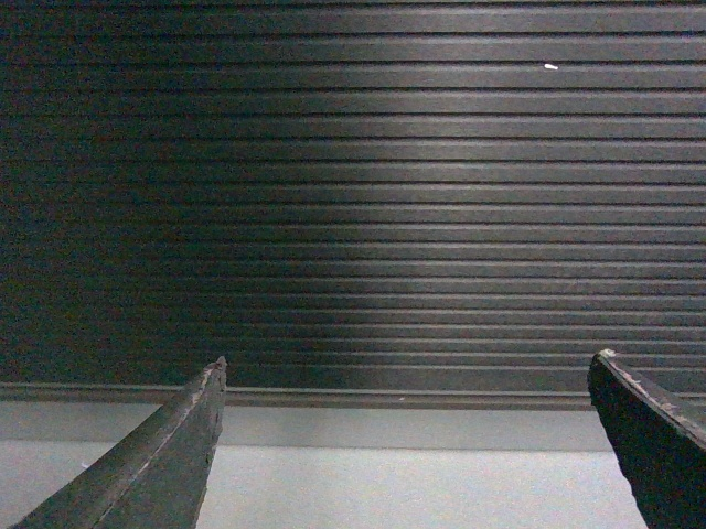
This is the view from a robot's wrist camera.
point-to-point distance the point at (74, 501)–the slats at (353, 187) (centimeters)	40.9
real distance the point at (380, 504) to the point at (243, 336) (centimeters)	32.8
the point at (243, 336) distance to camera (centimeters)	55.5
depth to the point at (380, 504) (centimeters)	64.9
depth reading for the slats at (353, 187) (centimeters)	45.3
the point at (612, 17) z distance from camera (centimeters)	37.0
